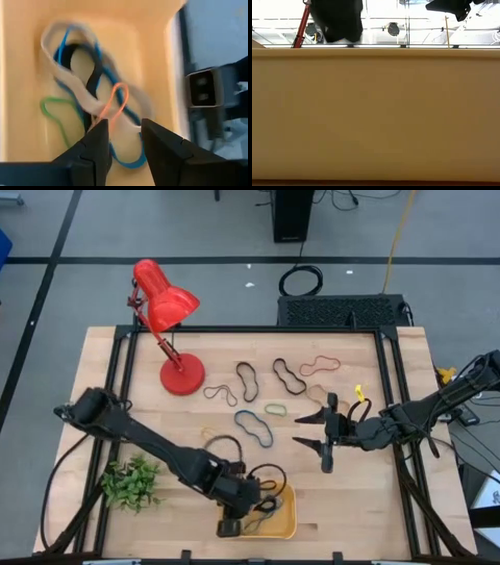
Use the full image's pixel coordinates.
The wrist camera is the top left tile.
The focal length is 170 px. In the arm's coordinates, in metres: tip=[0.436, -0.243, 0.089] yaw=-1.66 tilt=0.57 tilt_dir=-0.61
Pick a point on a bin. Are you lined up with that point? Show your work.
Bin: pixel (19, 77)
Where the gripper would land: (96, 121)
Offset right in the picture ~ -0.080 m
Offset up in the picture ~ 0.045 m
Picture right, in the arm's axes = (cos(yaw), sin(yaw)) = (cos(-1.66), sin(-1.66)) = (-0.089, -0.996)
Picture up, in the arm's axes = (-sin(yaw), cos(yaw)) = (0.996, -0.089)
Move = offset right * picture right + offset up * picture up = -0.080 * (-0.089, -0.996) + 0.045 * (0.996, -0.089) = (0.052, 0.076) m
Goal = tip + move = (0.436, -0.243) + (0.052, 0.076) = (0.488, -0.167) m
Distance to move = sqrt(0.052**2 + 0.076**2) = 0.092 m
Lined up (within 0.02 m)? 0.092 >= 0.02, so no
